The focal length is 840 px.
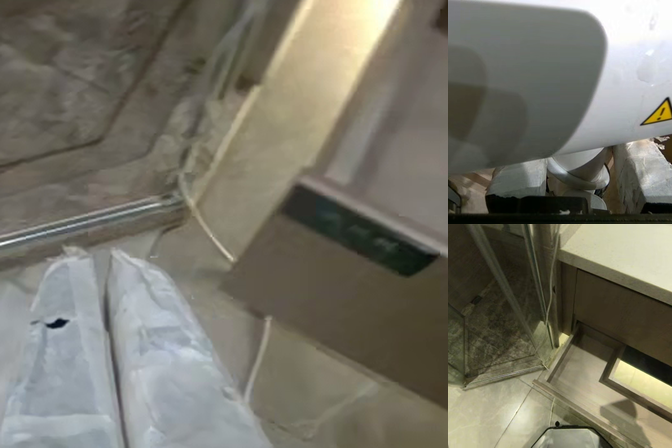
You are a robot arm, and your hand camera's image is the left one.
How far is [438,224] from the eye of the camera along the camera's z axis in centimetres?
76.5

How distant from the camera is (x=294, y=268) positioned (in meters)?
0.651

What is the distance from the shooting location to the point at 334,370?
0.975 meters

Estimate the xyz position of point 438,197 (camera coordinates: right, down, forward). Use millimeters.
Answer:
(170, -19, 775)

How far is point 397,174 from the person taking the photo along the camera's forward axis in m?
0.775

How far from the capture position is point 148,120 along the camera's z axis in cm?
100.1

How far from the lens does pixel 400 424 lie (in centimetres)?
97.3

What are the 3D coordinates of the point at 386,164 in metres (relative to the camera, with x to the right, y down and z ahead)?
(0.129, -0.047, 0.776)

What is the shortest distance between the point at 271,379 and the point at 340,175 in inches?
14.96

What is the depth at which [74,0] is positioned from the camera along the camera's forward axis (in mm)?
1032

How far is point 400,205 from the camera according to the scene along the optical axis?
76.5 cm

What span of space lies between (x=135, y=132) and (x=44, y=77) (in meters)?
0.124

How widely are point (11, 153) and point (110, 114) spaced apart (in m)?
0.125

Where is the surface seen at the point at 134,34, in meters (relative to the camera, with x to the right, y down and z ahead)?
(-0.112, -0.223, 1.035)

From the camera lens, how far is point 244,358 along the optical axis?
949 millimetres
